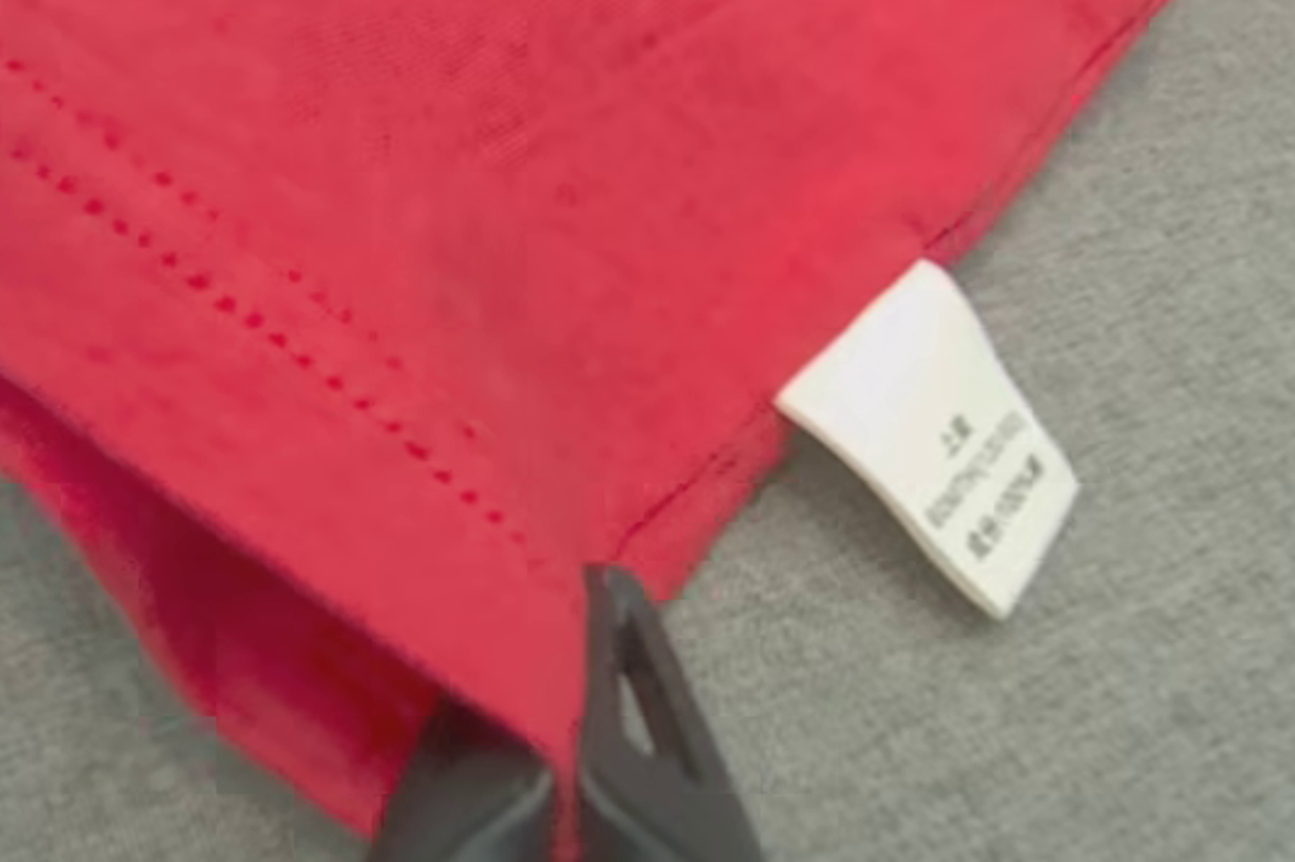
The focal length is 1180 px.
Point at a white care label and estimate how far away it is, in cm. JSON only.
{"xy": [909, 406], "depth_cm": 12.0}
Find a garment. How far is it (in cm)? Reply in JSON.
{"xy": [445, 54], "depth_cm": 10.6}
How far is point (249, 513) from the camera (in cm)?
8.1
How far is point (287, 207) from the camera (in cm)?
8.8
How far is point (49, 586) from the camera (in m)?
0.107
